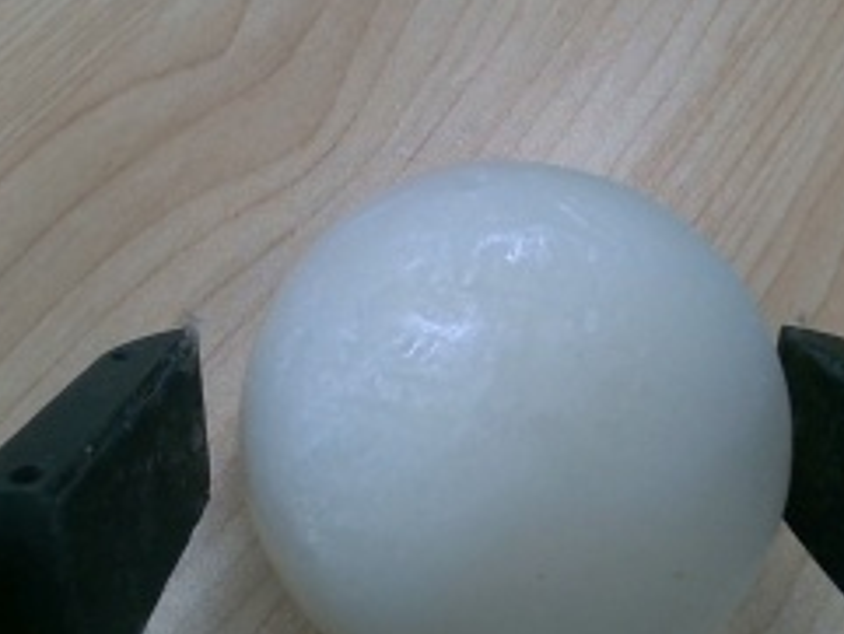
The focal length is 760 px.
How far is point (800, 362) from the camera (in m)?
0.088
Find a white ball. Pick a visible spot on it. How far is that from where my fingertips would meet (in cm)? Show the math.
Where the fingertips would meet: at (471, 380), depth: about 11.4 cm
White ball: at (516, 432), depth: about 6.9 cm
Forward = object depth - fingertip depth = 6.9 - 11.4 = -4.5 cm
Right of the fingertips: about 0.0 cm
Down from the fingertips: about 0.2 cm
Straight-line distance = sqrt(forward^2 + right^2 + down^2) = sqrt((-4.5)^2 + 0.0^2 + 0.2^2) = 4.5 cm
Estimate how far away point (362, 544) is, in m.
0.083
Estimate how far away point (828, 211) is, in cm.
12.7
